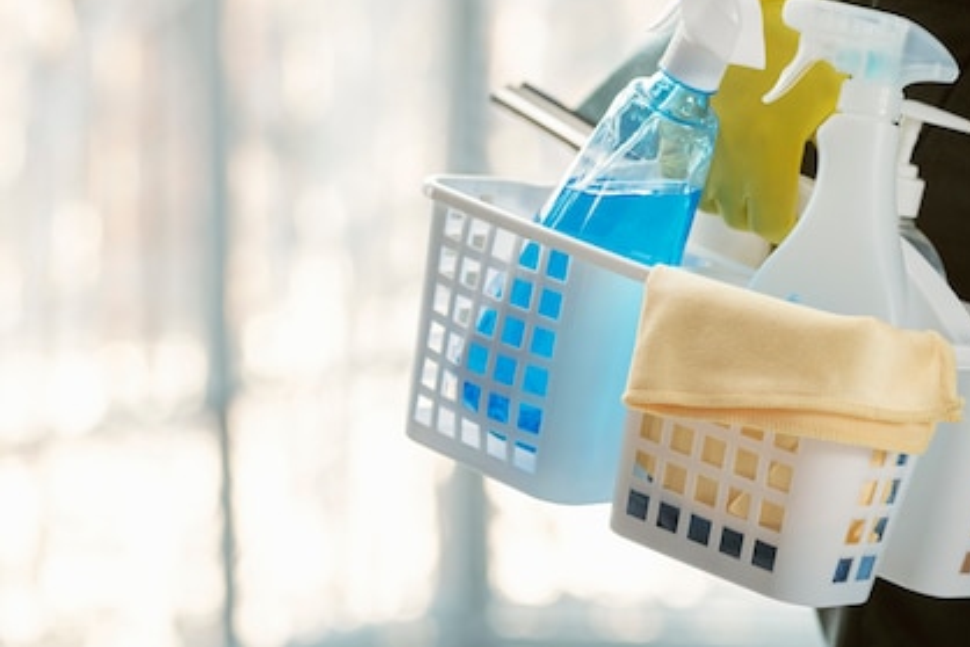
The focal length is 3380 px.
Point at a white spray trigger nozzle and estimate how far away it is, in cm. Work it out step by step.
Position in the image: (864, 52)
Endpoints: (783, 19), (957, 75)
Apparent size = sqrt((957 - 783)**2 + (75 - 19)**2) = 183 px
Physical size ~ 9.7 cm
Distance = focal length * physical size / apparent size = 3380 * 9.7 / 183 = 179.2 cm
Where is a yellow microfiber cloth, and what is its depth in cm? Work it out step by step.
Position in the image: (787, 367)
Endpoints: (636, 337), (961, 402)
Apparent size = sqrt((961 - 636)**2 + (402 - 337)**2) = 331 px
Physical size ~ 16.6 cm
Distance = focal length * physical size / apparent size = 3380 * 16.6 / 331 = 169.5 cm
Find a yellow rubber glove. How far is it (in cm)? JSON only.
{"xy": [736, 103], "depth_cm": 203.6}
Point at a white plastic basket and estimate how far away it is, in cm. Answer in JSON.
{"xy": [708, 478], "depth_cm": 176.8}
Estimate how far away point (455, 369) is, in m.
1.893
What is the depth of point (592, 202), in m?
1.859
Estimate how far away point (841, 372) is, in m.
1.680
